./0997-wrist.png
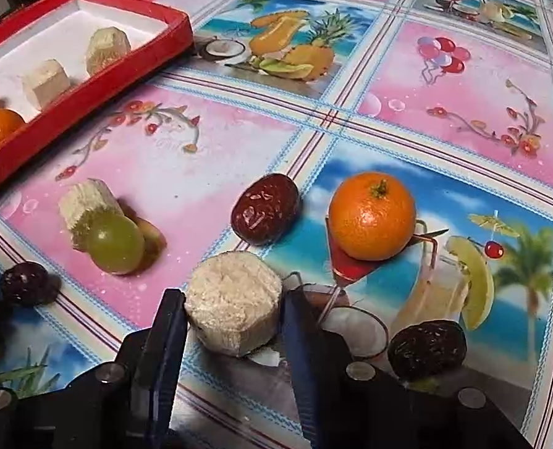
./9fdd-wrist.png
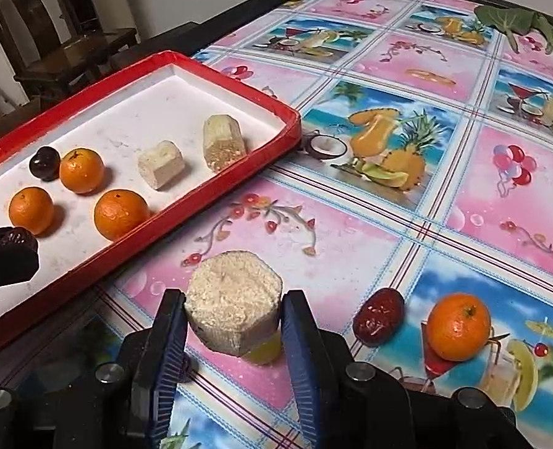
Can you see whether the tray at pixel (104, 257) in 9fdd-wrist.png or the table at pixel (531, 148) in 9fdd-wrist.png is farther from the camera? the table
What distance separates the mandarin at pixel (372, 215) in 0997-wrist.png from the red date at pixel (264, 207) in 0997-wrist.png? 41 millimeters
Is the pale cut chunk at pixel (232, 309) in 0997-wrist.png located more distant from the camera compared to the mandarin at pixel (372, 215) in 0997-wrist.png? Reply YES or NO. NO
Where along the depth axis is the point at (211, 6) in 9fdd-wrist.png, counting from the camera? 1598 millimeters
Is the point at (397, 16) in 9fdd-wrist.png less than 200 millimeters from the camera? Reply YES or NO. NO
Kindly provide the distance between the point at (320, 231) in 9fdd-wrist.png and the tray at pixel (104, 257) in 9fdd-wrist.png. 134 millimeters
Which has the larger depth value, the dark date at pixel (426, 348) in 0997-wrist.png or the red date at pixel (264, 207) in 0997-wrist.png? the red date
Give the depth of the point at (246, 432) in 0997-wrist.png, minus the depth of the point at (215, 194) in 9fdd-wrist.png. -134 millimeters
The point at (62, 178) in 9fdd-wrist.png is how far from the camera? 259 millimeters
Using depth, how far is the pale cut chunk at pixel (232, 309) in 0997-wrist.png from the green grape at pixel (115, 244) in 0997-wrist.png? 57 millimeters
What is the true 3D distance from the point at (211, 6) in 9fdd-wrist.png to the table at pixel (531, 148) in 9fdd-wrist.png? 1734 millimeters
